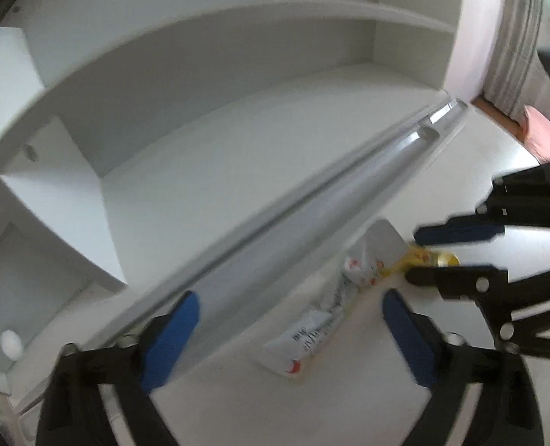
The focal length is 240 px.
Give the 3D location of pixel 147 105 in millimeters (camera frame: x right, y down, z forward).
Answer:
(-130, -119, 192)

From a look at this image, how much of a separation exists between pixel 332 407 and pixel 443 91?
46.2 centimetres

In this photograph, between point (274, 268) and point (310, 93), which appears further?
point (310, 93)

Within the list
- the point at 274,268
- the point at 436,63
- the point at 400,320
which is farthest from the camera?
the point at 436,63

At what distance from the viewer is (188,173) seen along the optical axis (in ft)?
0.629

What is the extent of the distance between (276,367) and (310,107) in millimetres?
246

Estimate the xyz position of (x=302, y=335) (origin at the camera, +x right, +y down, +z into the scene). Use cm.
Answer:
(1.4, 6.1, 11.7)

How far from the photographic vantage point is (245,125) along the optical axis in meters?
0.225

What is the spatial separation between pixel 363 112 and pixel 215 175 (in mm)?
177

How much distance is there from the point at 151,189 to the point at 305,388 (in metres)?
0.190

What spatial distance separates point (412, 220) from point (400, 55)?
36.1 cm

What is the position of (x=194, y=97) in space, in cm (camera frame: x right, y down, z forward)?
(-8.9, -13.7, 22.3)

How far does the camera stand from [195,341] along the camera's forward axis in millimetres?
118

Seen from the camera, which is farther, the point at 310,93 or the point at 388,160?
the point at 310,93

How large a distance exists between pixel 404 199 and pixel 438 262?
0.064 metres

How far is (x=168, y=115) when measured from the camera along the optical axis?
0.217 metres

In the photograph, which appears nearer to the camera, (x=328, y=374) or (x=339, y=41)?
(x=328, y=374)

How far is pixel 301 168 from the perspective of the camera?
185 millimetres

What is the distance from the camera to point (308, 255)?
14.5cm

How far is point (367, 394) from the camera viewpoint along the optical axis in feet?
0.307

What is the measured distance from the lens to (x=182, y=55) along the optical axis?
0.585 ft

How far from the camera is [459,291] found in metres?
0.094

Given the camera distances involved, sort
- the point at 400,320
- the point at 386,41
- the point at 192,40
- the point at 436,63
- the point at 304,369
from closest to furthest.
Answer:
the point at 400,320 → the point at 304,369 → the point at 192,40 → the point at 436,63 → the point at 386,41
